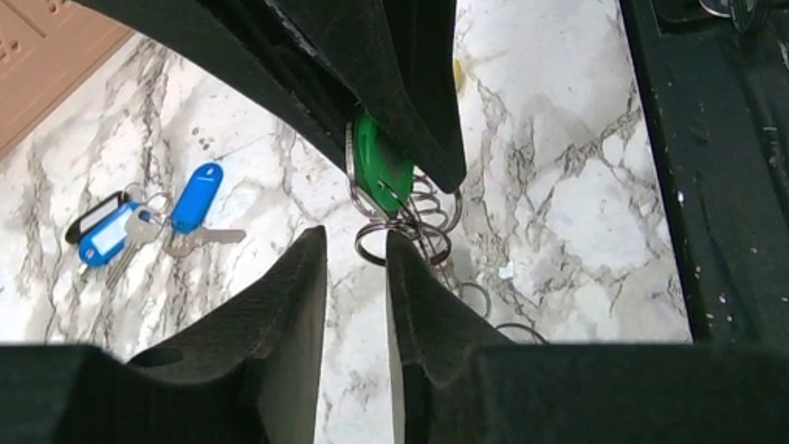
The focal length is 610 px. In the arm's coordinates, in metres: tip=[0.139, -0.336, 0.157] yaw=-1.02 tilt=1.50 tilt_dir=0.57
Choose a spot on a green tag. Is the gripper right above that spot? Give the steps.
Green tag: pixel (383, 171)
Where the gripper would land: (355, 244)
Error right in the picture ~ 0.018 m
Error up in the picture ~ -0.002 m
Picture right, in the arm's axes = (cos(yaw), sin(yaw)) = (cos(-1.02), sin(-1.02)) = (0.523, -0.852)
Picture up, in the arm's axes = (-sin(yaw), cos(yaw)) = (0.852, 0.523)
Move = error right * picture right + error up * picture up = 0.018 * (0.523, -0.852) + (-0.002) * (0.852, 0.523) = (0.008, -0.016) m
Target = tip + move = (0.139, -0.336) + (0.008, -0.016) = (0.147, -0.352) m
Distance to move = sqrt(0.008**2 + (-0.016)**2) = 0.018 m
Lined up (within 0.02 m)? 0.018 < 0.02, so yes
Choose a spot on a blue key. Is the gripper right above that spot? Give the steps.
Blue key: pixel (194, 205)
Where the gripper would land: (355, 244)
Error right in the picture ~ -0.162 m
Error up in the picture ~ 0.122 m
Picture right, in the arm's axes = (cos(yaw), sin(yaw)) = (cos(-1.02), sin(-1.02)) = (0.523, -0.852)
Picture up, in the arm's axes = (-sin(yaw), cos(yaw)) = (0.852, 0.523)
Move = error right * picture right + error up * picture up = -0.162 * (0.523, -0.852) + 0.122 * (0.852, 0.523) = (0.019, 0.202) m
Target = tip + move = (0.139, -0.336) + (0.019, 0.202) = (0.158, -0.134) m
Distance to move = sqrt(0.019**2 + 0.202**2) = 0.203 m
Lined up (within 0.02 m)? 0.203 >= 0.02, so no
